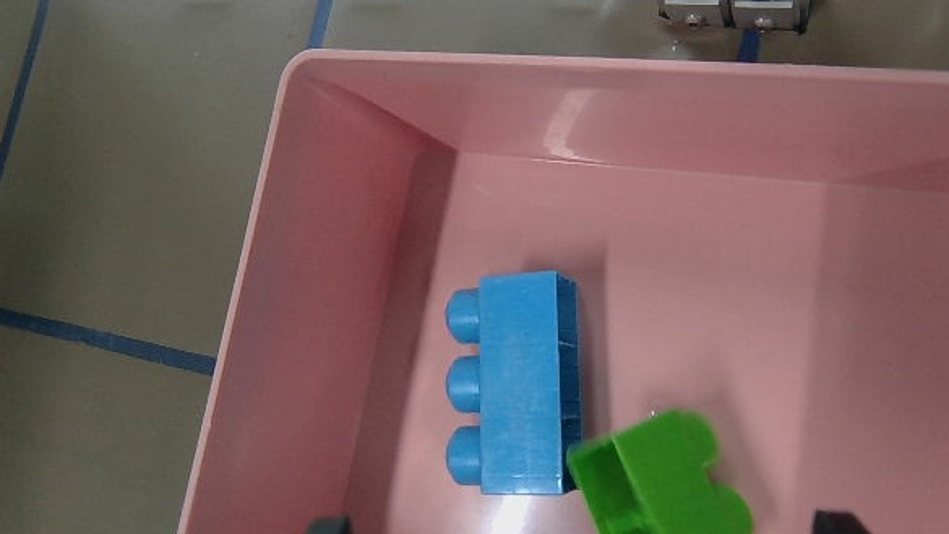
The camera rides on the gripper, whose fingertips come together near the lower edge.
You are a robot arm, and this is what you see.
fingertip approach distance the box at <798, 247> (cm) ... 17.5
Tool tip up/down in camera frame to the box at <798, 247> ... up
sideways alignment to the box at <798, 247> (cm; positive means left) ... -10.8
